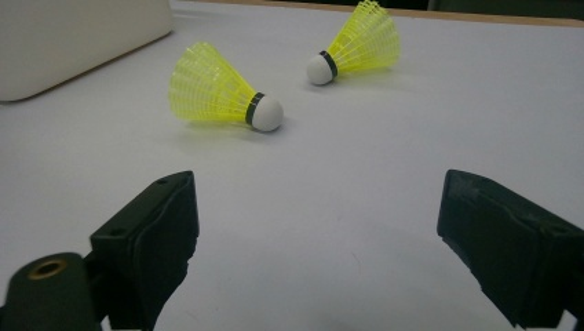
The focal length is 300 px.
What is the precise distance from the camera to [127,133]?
0.834 feet

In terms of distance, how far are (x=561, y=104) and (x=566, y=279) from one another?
0.24 m

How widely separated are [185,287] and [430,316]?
4.47 inches

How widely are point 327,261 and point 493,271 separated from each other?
86 mm

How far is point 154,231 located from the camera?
0.07 meters

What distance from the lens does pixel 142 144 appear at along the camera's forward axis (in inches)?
9.49

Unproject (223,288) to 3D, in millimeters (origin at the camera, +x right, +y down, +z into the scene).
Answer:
(-33, 60, 145)

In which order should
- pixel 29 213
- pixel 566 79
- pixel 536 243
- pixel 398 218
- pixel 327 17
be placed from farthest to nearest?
1. pixel 327 17
2. pixel 566 79
3. pixel 29 213
4. pixel 398 218
5. pixel 536 243

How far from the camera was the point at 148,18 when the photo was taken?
39.0 centimetres

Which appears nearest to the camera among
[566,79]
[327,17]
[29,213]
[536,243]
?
[536,243]

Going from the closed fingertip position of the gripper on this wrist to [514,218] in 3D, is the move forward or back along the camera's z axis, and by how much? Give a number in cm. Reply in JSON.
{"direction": "back", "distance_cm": 4.4}

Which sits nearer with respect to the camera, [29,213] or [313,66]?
[29,213]

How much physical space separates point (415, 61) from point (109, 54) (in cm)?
35.5

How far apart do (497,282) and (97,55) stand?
1.394 ft

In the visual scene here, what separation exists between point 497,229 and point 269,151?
164 mm

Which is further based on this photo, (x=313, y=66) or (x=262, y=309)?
(x=313, y=66)

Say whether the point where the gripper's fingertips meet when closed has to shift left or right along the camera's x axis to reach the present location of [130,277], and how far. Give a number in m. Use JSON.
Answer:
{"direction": "left", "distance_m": 0.041}

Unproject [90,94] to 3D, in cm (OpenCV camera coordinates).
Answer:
(-21.4, -7.5, 31.6)

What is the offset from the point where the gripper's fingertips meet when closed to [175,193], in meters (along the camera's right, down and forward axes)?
(-0.040, 0.001, -0.033)

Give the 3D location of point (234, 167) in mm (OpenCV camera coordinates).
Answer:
(-40, 2, 210)

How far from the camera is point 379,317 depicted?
5.07 inches

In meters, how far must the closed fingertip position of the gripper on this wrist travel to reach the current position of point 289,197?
0.07

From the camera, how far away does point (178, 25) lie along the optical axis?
1.536 ft

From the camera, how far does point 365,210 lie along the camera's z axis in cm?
17.3

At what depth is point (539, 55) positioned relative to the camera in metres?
0.30

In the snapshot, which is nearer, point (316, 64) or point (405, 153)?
point (405, 153)

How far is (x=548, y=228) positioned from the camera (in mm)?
62
